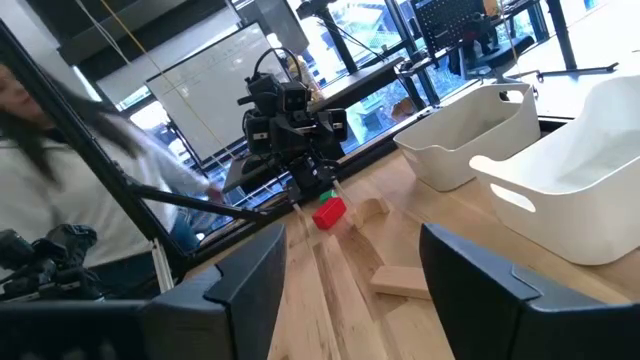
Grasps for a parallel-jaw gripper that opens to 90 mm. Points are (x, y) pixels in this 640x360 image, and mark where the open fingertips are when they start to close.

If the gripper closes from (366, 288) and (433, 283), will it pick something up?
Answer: Yes

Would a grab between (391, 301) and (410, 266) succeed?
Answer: Yes

